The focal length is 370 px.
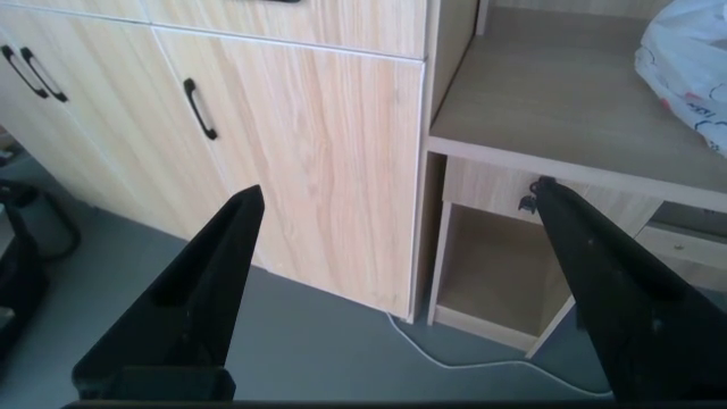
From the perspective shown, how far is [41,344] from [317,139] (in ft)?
3.46

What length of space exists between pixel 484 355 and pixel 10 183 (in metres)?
1.71

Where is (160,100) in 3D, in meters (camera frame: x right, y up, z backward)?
(-0.376, 0.210, -0.666)

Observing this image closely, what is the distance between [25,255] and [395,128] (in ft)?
3.82

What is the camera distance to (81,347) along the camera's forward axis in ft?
3.31

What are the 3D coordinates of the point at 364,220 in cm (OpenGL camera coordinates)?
(-0.4, -1.1, -71.8)

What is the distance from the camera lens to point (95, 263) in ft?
3.83

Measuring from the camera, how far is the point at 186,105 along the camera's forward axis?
2.131 feet

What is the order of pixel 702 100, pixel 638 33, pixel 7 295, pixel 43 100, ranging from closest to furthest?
pixel 702 100 < pixel 638 33 < pixel 43 100 < pixel 7 295

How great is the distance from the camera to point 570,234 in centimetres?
11.0

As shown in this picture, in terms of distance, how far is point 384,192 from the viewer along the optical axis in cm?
63.7

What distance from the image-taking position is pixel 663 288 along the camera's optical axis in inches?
3.35

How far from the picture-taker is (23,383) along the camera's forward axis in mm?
969

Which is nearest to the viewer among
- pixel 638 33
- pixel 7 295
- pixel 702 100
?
pixel 702 100

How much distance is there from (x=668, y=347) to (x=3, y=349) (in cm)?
144.1

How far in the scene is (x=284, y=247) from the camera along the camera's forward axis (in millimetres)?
908

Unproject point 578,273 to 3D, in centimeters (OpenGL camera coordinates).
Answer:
(6.1, -1.7, -10.6)

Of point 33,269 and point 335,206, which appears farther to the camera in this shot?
point 33,269

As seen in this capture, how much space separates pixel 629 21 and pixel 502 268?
610mm

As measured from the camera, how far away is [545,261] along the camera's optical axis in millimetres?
997

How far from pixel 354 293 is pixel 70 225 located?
104.1 cm

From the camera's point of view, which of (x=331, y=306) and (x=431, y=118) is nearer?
(x=431, y=118)

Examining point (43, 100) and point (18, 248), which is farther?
point (18, 248)
